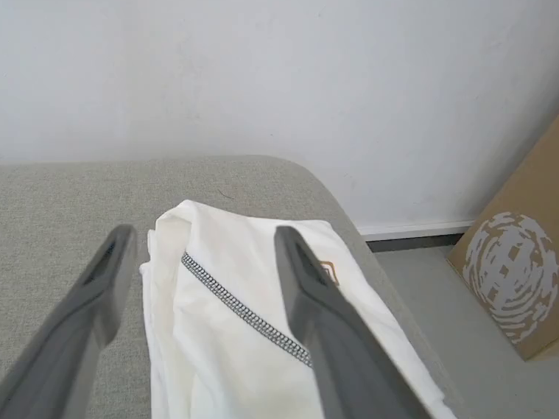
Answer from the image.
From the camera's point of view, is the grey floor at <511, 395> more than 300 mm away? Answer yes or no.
yes
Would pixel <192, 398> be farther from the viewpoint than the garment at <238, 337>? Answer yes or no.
no
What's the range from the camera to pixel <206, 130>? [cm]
52.4 cm
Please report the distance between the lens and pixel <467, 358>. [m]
0.718 m
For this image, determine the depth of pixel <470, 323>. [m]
0.772 m
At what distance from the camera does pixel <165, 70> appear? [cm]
44.1 cm
